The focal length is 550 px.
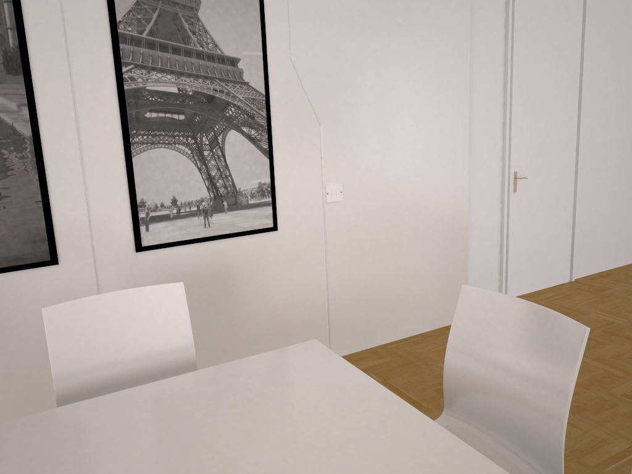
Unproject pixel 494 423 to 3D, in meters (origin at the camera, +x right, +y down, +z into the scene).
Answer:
(0.57, 0.63, 1.75)

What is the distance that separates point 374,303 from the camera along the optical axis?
3.55 m

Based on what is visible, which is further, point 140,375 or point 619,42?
point 619,42

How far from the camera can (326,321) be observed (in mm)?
3387

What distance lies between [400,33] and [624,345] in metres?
2.40

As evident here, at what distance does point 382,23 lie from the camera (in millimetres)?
3249

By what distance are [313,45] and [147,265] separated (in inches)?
59.0

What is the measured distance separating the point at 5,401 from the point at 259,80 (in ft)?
6.58

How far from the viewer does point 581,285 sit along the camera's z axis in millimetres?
4616

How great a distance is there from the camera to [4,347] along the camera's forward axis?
2537 millimetres

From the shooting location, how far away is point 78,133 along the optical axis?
2.55 m

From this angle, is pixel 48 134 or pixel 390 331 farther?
pixel 390 331

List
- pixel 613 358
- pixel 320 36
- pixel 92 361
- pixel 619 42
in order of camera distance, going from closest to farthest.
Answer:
pixel 92 361 → pixel 320 36 → pixel 613 358 → pixel 619 42

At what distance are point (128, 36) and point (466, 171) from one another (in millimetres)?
2308

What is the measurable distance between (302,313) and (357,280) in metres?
0.42

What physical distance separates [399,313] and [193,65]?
2.04 meters

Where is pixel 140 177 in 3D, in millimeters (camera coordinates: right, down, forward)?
(-865, -237, 2697)

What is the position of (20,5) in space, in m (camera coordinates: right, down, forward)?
(-1.27, -0.95, 2.35)

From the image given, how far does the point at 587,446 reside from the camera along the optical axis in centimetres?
246

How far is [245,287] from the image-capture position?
10.1ft

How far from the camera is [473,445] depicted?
1.76 m

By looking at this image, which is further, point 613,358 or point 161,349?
point 613,358

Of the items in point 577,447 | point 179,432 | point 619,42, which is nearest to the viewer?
point 179,432
